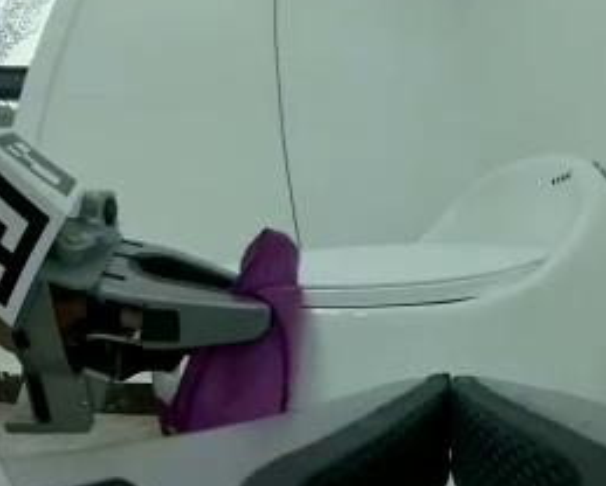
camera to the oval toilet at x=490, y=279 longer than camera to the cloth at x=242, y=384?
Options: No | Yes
Yes
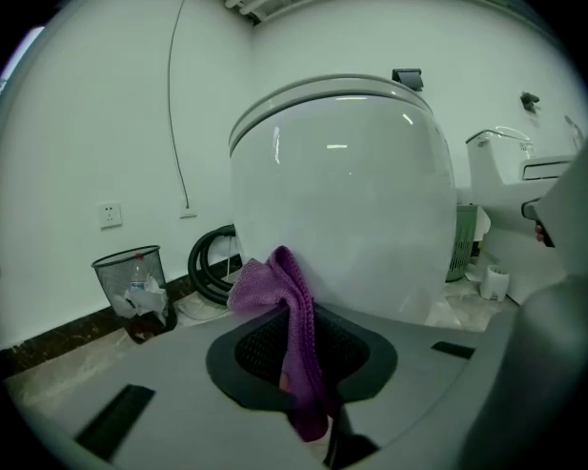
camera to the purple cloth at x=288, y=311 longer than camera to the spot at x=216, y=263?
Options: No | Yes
No
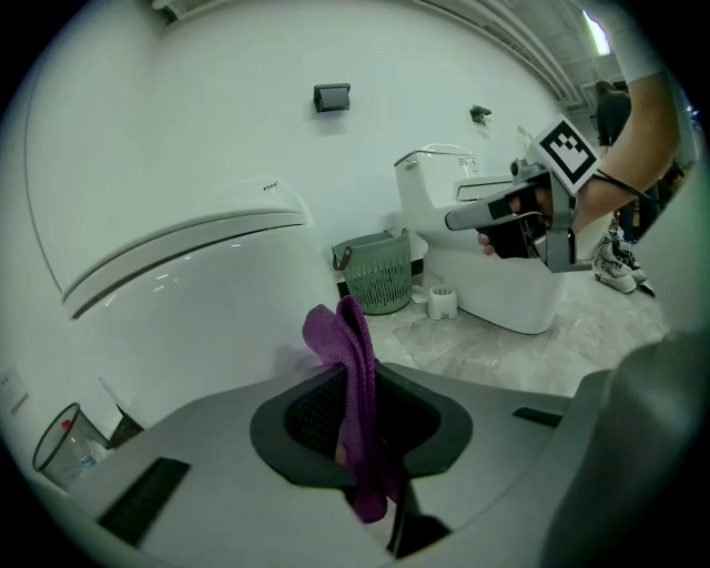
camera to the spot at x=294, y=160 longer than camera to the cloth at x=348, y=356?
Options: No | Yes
Yes
